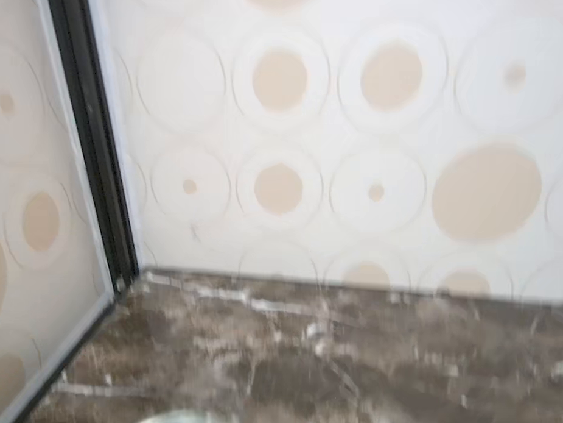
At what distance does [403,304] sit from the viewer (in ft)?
1.493

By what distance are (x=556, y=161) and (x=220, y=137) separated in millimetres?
348

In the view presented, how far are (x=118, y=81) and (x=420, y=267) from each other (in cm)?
40.9

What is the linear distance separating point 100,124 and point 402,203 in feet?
1.170

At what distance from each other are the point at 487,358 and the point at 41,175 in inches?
18.45

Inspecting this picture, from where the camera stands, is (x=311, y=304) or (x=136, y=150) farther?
(x=136, y=150)

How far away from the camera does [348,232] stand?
1.654ft

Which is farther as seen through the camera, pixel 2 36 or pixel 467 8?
pixel 467 8

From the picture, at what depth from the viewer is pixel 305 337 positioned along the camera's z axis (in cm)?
40.2

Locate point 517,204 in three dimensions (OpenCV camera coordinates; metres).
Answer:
(0.248, -0.003, 0.471)

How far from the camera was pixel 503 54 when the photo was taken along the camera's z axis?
1.398ft

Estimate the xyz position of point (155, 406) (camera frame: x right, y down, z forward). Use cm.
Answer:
(-10.7, 15.4, 32.1)

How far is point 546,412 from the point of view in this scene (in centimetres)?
33.2

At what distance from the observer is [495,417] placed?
12.84 inches

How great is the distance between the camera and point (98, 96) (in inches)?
18.48

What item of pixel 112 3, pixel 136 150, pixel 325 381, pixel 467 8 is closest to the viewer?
pixel 325 381

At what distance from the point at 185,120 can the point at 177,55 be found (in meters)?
0.064

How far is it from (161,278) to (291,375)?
0.218 meters

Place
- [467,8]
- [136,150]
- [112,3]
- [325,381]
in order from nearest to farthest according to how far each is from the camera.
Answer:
1. [325,381]
2. [467,8]
3. [112,3]
4. [136,150]

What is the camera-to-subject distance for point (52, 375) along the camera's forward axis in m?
0.396

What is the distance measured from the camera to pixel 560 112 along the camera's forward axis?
438mm

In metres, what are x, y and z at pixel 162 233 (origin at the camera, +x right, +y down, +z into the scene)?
(-0.161, 0.029, 0.537)

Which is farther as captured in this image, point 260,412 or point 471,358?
point 471,358
